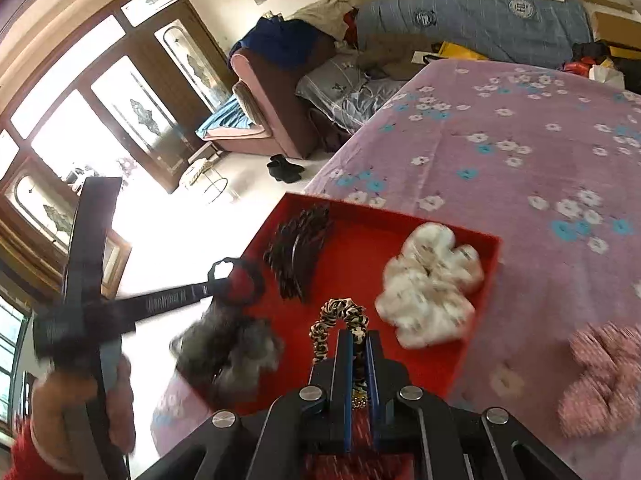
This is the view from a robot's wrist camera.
<question>90 mm of clearance, enough for the white scrunchie at (x=426, y=288)?</question>
<answer>Yes</answer>
<question>Let me know the depth of the white scrunchie at (x=426, y=288). In mm, please.</question>
<answer>That's 203 mm.</answer>
<question>Need depth of the pink sofa at (x=268, y=101) from the camera. In mm, please.</question>
<answer>It's 1409 mm away.</answer>
<question>What's the range from the camera to the pink floral sheet at (x=562, y=142)? In mm, please.</question>
<answer>Roughly 262 mm from the viewpoint.</answer>
